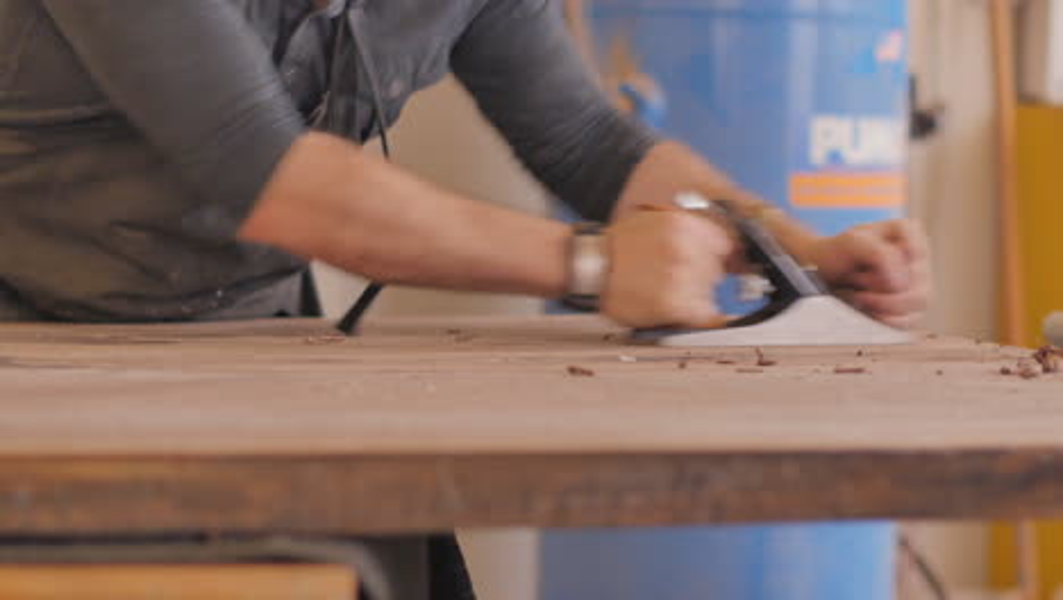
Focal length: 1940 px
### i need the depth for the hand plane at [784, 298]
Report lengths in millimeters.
1411 mm from the camera.

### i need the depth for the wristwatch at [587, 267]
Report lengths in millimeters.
1372 mm from the camera.

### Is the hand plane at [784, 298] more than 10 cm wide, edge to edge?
No

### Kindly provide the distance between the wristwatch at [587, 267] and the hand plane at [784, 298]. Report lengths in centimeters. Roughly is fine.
Around 15 cm.

